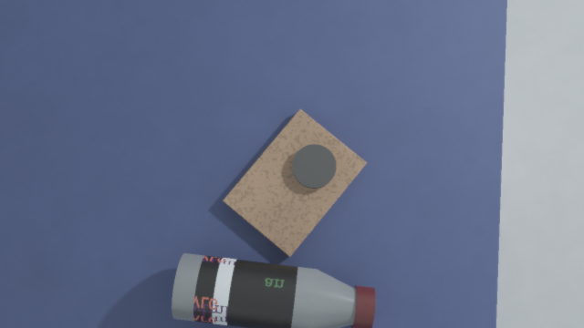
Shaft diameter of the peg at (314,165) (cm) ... 3.3
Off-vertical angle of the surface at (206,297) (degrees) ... 82
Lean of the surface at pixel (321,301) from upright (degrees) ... 68
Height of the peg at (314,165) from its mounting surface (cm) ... 0.7
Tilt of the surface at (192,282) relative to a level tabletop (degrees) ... 14
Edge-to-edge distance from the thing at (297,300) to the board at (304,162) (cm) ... 0.9
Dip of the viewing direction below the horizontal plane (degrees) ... 83
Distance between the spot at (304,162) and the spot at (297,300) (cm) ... 10.2
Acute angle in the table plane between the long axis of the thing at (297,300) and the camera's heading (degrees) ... 83
